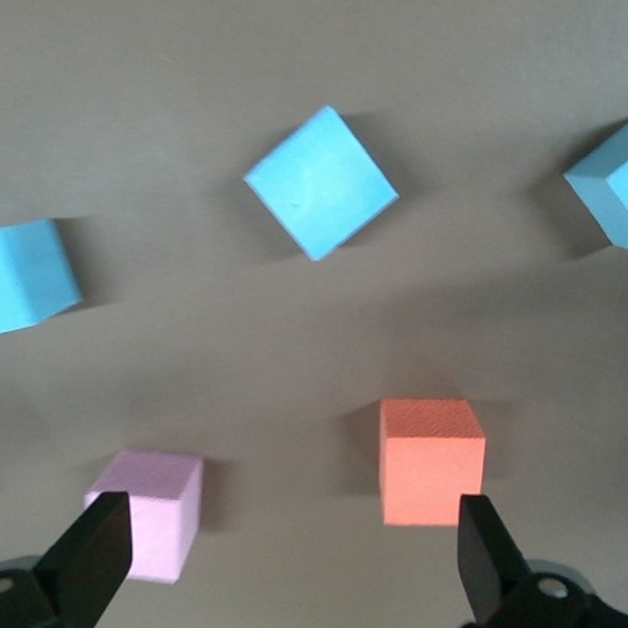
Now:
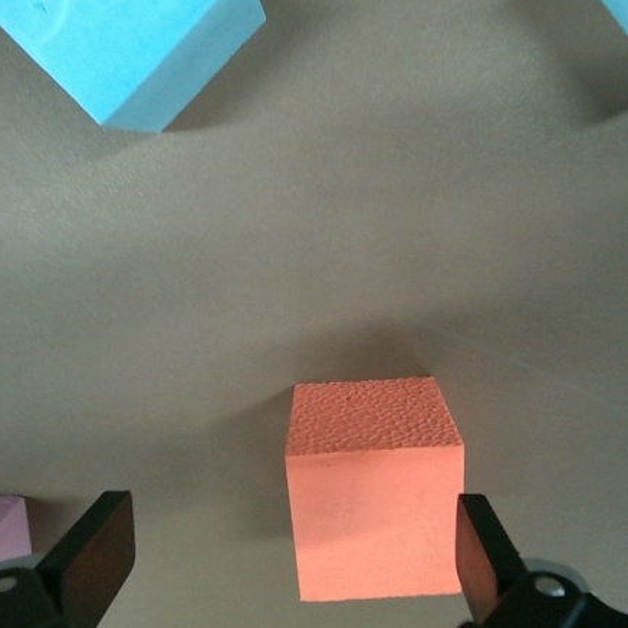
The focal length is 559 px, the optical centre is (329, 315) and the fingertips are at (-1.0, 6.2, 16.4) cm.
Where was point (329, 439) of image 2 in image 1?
[408, 430]
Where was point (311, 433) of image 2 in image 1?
[396, 426]
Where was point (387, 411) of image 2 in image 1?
[440, 417]
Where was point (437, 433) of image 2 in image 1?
[470, 431]
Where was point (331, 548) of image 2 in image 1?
[406, 492]
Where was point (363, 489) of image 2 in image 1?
[428, 458]
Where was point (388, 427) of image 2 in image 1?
[442, 426]
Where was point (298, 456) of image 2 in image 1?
[389, 438]
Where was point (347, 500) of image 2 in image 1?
[417, 464]
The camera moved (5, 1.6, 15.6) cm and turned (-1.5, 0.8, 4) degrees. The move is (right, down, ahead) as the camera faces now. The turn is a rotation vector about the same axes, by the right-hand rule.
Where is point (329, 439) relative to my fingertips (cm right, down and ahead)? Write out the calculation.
Match in image 1: (408, 430)
Lens distortion: small
Corrected for the turn = (408, 430) rotated by (1.5, -0.8, -4) degrees = (407, 409)
Shift in x = 407 - 329 = 78 px
Pixels from centre = 407 - 329 = 78 px
Depth = (focal length × move right - pixels from centre × move ahead) / shift = (559 × 5 - 78 × 15.6) / 78 = (2795 - 1216.8) / 78 = 1578.2 / 78 = 20.2 cm
Right of the camera = (x - centre x) × depth / focal length = (329 - 329) × 20.2 / 559 = 0.0 cm
Down from the camera = (y - centre y) × depth / focal length = (439 - 315) × 20.2 / 559 = 4.5 cm
Offset = (right, down, depth) - fingertips = (0.0, 4.5, 20.2) - (-1.0, 6.2, 16.4) = (1.0, -1.7, 3.8) cm
Between the fingers? no
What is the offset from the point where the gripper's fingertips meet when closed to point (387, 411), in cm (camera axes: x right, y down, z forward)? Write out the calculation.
Match in image 1: (440, 417)
Lens distortion: small
Corrected for the turn = (440, 417) rotated by (1.5, -0.8, -4) degrees = (438, 394)
Shift in x = 438 - 387 = 51 px
Pixels from centre = 438 - 329 = 109 px
Depth = (focal length × move right - pixels from centre × move ahead) / shift = (559 × 5 - 109 × 15.6) / 51 = (2795 - 1700.4) / 51 = 1094.6 / 51 = 21.5 cm
Right of the camera = (x - centre x) × depth / focal length = (387 - 329) × 21.5 / 559 = 2.2 cm
Down from the camera = (y - centre y) × depth / focal length = (411 - 315) × 21.5 / 559 = 3.7 cm
Offset = (right, down, depth) - fingertips = (2.2, 3.7, 21.5) - (-1.0, 6.2, 16.4) = (3.2, -2.5, 5.1) cm
Between the fingers? no
